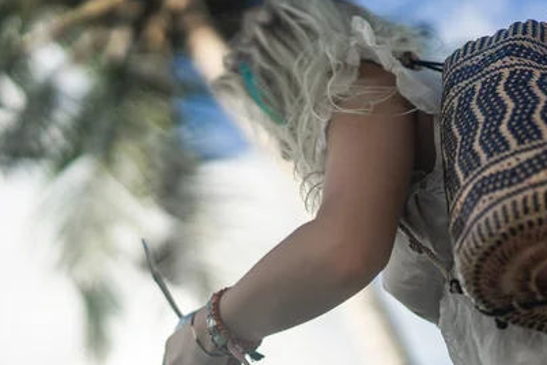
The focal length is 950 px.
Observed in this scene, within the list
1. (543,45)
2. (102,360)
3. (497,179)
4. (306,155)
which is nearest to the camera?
(497,179)

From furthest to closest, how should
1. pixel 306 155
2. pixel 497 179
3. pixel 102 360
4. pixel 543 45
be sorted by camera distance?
pixel 102 360 > pixel 306 155 > pixel 543 45 > pixel 497 179

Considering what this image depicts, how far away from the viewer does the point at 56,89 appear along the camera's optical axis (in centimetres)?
885

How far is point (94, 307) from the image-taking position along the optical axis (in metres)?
8.60

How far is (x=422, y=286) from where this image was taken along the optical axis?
1613mm

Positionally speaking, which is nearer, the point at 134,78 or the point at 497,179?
the point at 497,179

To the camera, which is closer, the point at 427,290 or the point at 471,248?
the point at 471,248

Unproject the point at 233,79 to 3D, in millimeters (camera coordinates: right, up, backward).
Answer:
(-73, 187, -1724)

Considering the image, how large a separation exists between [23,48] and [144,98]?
124 cm

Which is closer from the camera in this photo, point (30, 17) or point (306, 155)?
point (306, 155)

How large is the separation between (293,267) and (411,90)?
335 millimetres

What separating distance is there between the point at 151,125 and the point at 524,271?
7.65 metres

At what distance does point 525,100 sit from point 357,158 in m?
0.31

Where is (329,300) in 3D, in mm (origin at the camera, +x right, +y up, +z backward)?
(82, -171, -1369)

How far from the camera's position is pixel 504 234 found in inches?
41.1

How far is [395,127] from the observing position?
1.42 meters

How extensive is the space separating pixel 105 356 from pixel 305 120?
7.47m

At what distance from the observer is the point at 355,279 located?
134 centimetres

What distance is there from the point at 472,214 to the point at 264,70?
68 cm

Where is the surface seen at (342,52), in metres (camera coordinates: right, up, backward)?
(0.11, 0.21, -1.52)

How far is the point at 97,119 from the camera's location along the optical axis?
8633 mm

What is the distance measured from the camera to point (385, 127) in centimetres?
141

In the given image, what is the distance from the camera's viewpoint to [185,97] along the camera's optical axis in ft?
28.6
